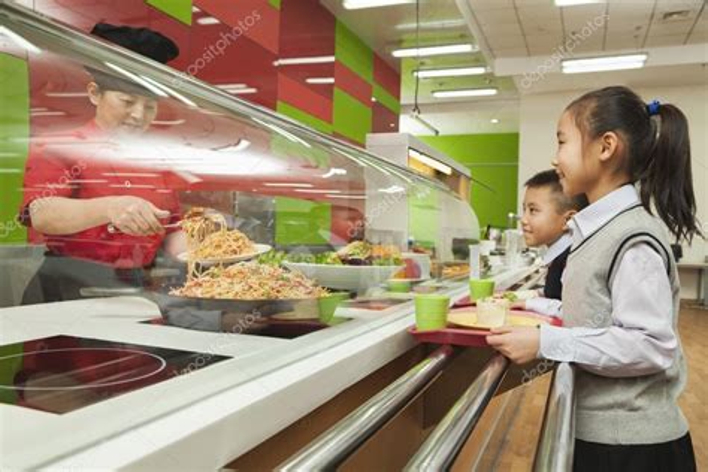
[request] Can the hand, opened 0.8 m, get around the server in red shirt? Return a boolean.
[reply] True
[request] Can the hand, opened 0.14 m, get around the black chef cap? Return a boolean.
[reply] False
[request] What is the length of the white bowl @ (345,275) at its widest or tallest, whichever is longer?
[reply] 0.35 m.
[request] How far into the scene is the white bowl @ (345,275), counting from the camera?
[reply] 2.62 m.
